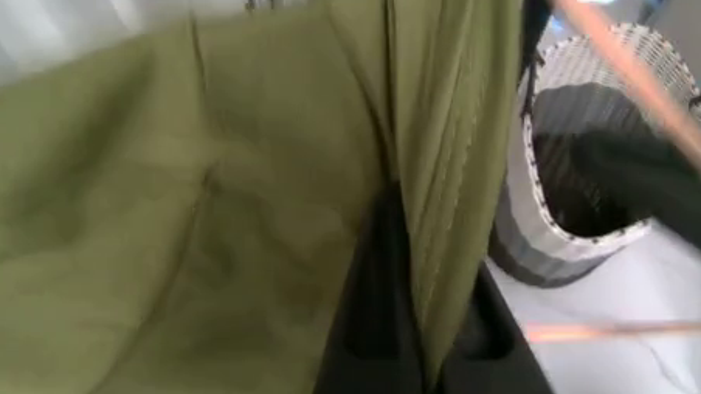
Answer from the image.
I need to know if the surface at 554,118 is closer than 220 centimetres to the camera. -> Yes.
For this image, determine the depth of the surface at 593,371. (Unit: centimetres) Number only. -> 112
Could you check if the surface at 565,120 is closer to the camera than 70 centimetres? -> No.
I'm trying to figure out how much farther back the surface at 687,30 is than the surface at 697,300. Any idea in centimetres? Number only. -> 30
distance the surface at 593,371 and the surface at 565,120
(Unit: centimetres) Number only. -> 60
